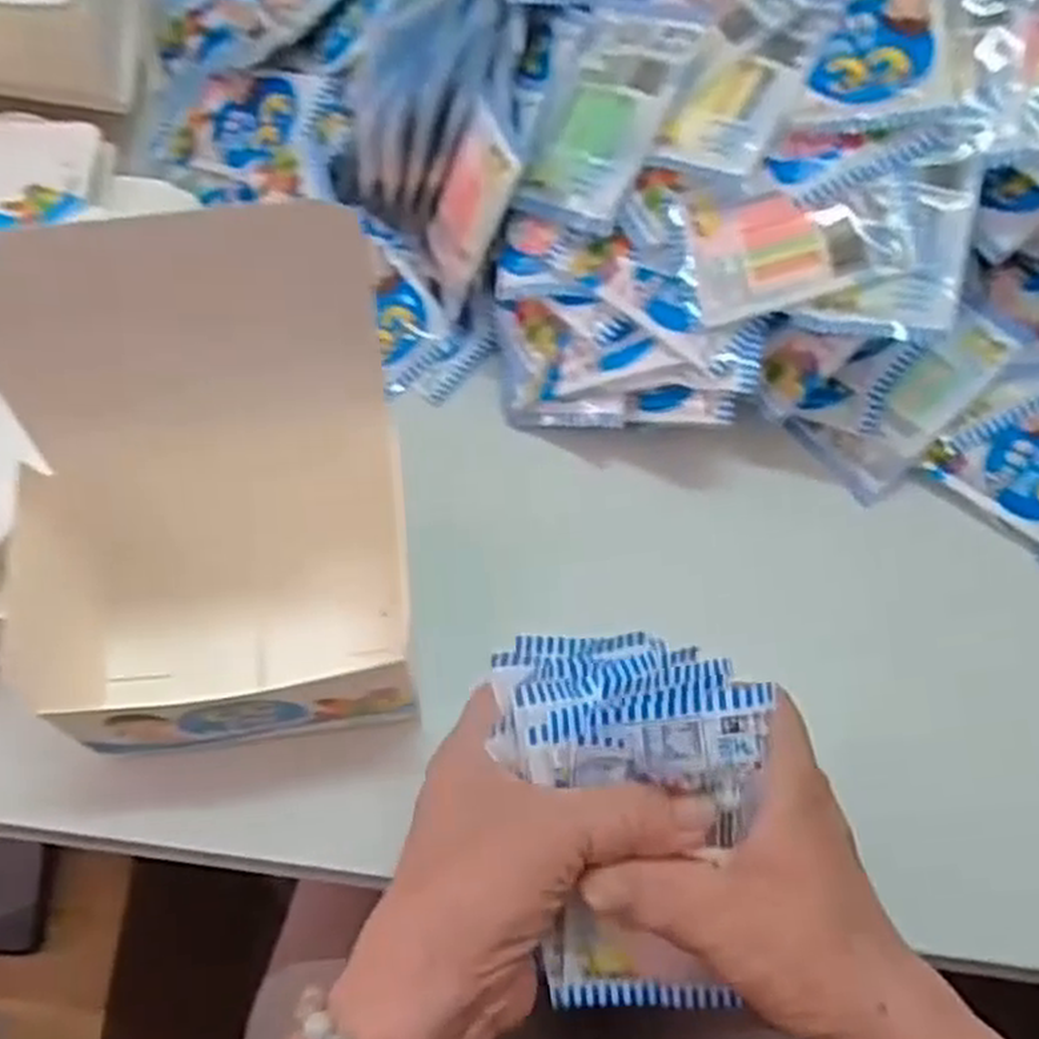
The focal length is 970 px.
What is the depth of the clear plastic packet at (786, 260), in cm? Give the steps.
Endpoints: (686, 269), (913, 235)
Real size ≈ 10.1 cm
Apparent size = √((913 - 686)² + (269 - 235)²) = 230 px
Depth = focal length · real size / apparent size = 970 · 10.1 / 230 = 42.6 cm
